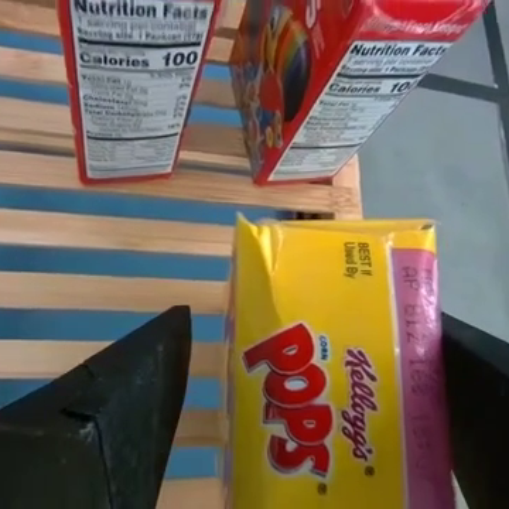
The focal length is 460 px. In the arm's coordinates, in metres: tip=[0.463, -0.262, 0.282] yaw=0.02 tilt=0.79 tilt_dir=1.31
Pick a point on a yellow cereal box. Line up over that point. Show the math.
Yellow cereal box: pixel (334, 369)
Spot straight below the gripper: (310, 327)
Error right in the picture ≈ -0.004 m
Error up in the picture ≈ -0.013 m
Picture right, in the arm's axes = (cos(yaw), sin(yaw)) = (cos(0.02), sin(0.02)) = (1.000, 0.020)
Picture up, in the arm's axes = (-sin(yaw), cos(yaw)) = (-0.020, 1.000)
Move = error right * picture right + error up * picture up = -0.004 * (1.000, 0.020) + (-0.013) * (-0.020, 1.000) = (-0.004, -0.013) m
New position = tip + move = (0.463, -0.262) + (-0.004, -0.013) = (0.459, -0.275) m
Distance to move = sqrt((-0.004)^2 + (-0.013)^2) = 0.014 m
Lined up already (within 0.02 m)? 0.014 < 0.02, so yes
